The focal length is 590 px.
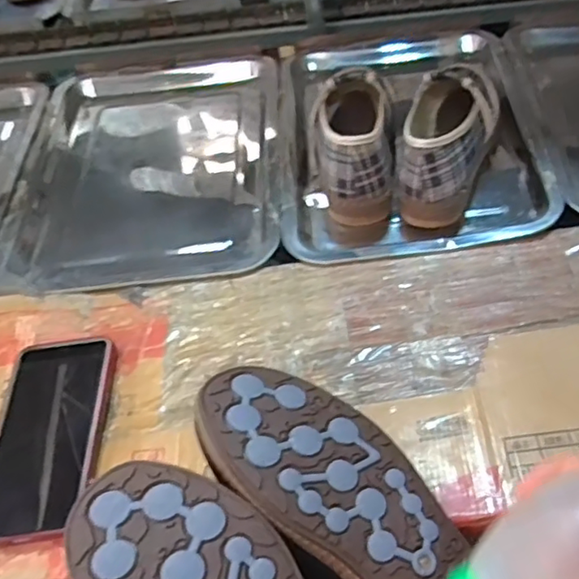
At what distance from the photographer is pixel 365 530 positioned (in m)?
0.34

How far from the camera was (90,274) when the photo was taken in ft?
2.03

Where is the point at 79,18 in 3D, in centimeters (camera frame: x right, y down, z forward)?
(-27.9, -36.9, 96.6)

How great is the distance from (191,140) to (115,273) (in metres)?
0.21

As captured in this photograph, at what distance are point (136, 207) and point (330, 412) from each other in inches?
15.33

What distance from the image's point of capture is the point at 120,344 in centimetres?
53.7

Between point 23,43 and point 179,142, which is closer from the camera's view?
point 179,142

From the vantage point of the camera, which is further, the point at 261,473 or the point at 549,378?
the point at 549,378

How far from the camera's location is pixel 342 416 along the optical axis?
1.269 ft

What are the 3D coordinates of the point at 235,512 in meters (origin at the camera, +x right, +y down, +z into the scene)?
(-0.029, 0.127, 0.332)

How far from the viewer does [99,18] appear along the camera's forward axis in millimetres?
963

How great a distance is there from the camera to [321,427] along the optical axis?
1.237 ft

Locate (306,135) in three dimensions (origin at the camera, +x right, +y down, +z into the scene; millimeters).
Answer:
(25, -166, 690)

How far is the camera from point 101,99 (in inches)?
32.00

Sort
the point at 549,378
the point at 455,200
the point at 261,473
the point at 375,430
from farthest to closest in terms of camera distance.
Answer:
the point at 455,200 > the point at 549,378 > the point at 375,430 > the point at 261,473

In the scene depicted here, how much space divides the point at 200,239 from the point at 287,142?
0.14 metres

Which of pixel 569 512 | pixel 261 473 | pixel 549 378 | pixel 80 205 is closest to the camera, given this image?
pixel 569 512

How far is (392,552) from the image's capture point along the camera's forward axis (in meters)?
0.33

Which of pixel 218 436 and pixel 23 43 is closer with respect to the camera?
pixel 218 436

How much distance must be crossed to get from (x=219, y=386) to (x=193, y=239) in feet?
0.88

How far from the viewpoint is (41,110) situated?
2.623 ft

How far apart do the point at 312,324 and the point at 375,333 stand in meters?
0.06

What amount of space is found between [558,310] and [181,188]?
420 millimetres
